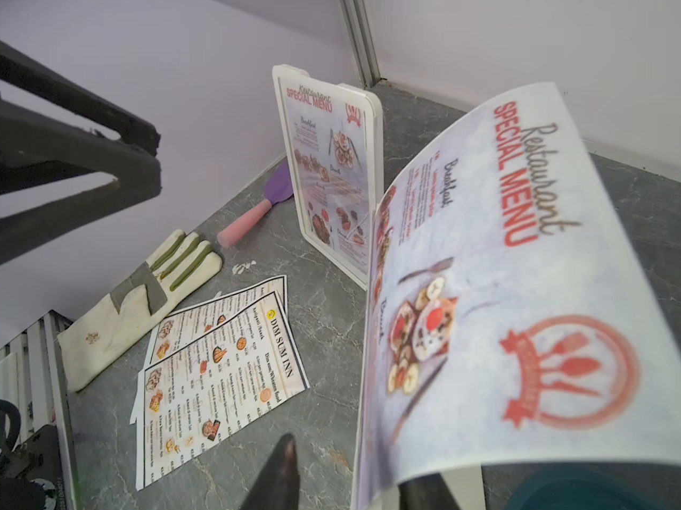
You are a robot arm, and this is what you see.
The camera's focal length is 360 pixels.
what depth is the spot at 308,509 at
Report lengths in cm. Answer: Around 31.9 cm
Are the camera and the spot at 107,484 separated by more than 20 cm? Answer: Yes
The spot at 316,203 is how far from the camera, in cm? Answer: Around 39.9 cm
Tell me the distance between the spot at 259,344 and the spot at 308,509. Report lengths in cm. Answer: Around 17.5 cm
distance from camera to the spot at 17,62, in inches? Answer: Around 5.4 in
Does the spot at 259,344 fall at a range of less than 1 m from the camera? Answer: Yes
